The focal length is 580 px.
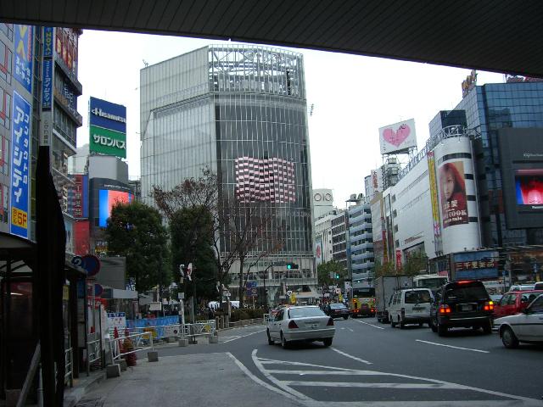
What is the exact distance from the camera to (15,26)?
35562mm

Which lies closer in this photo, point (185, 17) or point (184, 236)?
point (185, 17)

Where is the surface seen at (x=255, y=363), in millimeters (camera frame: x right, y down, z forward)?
(-452, 4603, 16609)

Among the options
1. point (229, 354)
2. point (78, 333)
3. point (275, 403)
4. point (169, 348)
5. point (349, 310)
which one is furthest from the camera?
point (349, 310)

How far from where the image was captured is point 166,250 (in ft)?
184

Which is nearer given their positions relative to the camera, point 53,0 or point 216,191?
point 53,0

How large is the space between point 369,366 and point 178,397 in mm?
5250

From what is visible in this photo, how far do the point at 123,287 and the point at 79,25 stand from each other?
31942 mm

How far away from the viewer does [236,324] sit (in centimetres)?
5178

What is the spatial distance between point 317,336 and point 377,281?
24857 millimetres

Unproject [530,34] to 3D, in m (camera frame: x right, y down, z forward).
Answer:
(4.08, -2.67, 9.09)

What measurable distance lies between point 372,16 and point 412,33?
95 centimetres

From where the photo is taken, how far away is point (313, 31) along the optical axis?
862 cm

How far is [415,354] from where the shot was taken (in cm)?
1620

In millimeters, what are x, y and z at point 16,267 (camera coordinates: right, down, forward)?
(-5098, 1281, 11539)

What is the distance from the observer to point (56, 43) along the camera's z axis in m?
47.6

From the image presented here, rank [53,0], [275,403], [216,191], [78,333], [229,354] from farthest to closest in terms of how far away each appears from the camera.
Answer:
[216,191]
[229,354]
[78,333]
[275,403]
[53,0]

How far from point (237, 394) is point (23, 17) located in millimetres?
7226

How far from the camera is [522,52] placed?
9836 mm

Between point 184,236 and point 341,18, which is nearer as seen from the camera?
point 341,18

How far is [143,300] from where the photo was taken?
6656cm

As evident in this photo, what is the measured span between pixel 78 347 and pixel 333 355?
7.51 m

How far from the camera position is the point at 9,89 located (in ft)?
113
